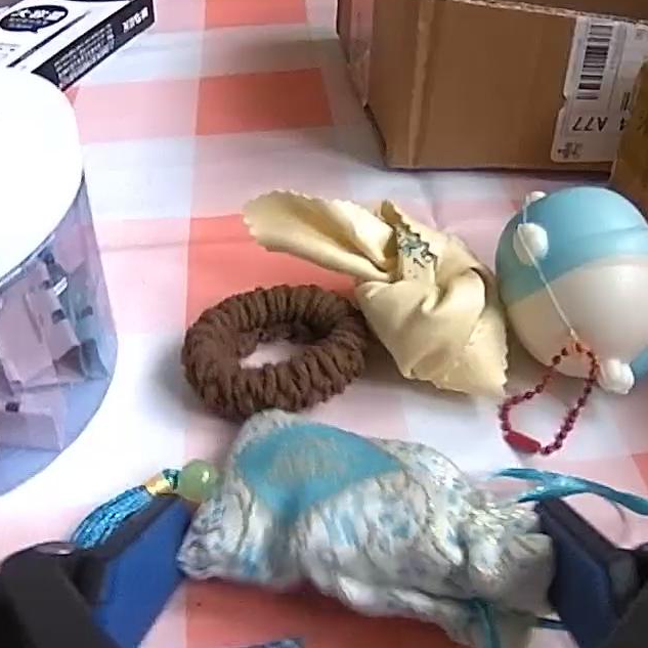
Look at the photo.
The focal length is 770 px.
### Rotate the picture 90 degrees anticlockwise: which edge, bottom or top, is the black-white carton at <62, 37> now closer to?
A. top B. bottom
B

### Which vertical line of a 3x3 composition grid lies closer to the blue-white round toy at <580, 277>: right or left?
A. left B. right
B

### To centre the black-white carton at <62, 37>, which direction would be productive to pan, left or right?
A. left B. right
A

